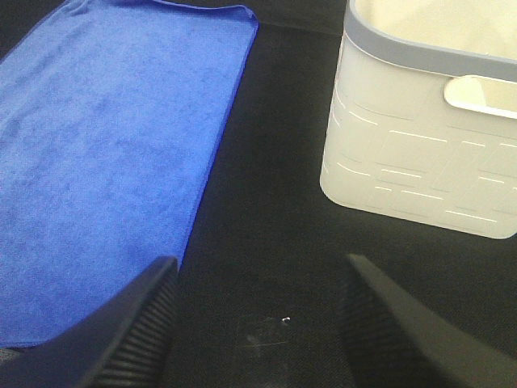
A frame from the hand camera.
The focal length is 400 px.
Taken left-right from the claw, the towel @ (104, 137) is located 17 cm to the left.
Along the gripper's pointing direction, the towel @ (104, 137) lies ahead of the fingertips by 37 cm.
